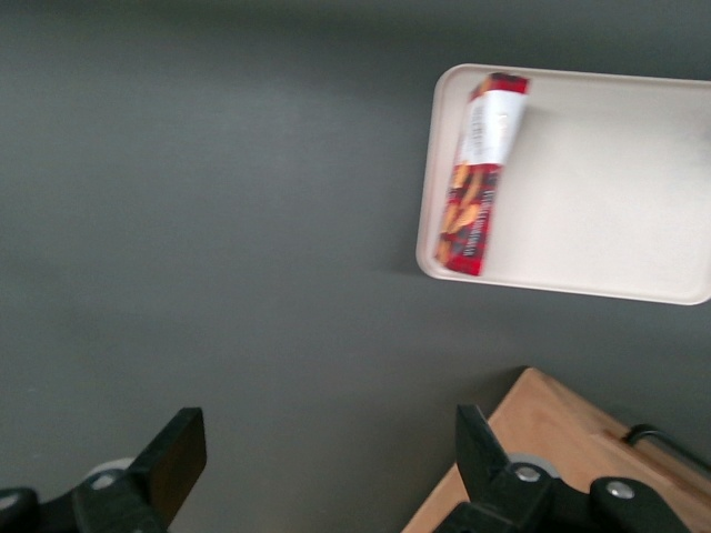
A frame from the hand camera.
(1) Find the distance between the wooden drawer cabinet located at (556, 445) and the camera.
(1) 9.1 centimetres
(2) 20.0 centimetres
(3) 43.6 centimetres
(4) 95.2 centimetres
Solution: 3
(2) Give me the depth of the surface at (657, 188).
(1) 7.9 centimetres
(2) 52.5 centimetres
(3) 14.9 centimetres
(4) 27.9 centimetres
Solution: 2
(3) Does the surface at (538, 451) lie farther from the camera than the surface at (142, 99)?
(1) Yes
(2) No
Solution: 2
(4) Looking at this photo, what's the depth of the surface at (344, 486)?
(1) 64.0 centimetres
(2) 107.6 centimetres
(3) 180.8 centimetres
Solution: 1
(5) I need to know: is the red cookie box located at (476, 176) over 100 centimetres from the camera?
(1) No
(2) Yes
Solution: 1
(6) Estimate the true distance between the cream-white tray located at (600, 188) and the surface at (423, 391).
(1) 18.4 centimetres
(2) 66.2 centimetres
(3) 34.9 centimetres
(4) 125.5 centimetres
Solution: 3
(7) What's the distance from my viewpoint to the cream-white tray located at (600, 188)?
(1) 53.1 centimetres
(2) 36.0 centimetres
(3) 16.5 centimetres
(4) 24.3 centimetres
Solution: 1
